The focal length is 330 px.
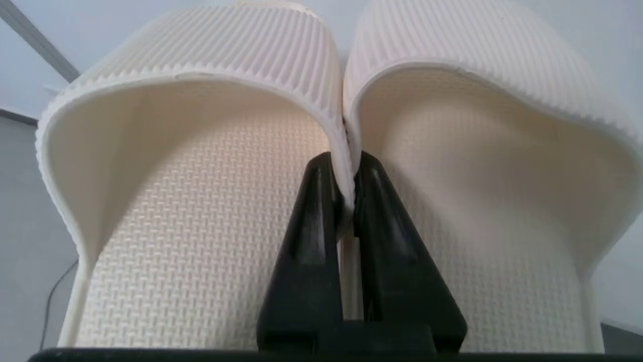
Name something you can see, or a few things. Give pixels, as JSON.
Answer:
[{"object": "white slippers", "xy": [201, 221]}]

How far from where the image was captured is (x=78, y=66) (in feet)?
1.531
